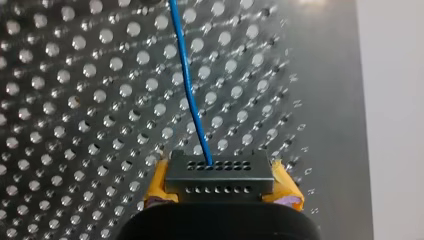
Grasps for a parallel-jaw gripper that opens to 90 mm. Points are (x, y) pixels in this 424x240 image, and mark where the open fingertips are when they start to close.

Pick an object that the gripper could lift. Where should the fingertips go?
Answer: [[170, 108], [209, 91]]

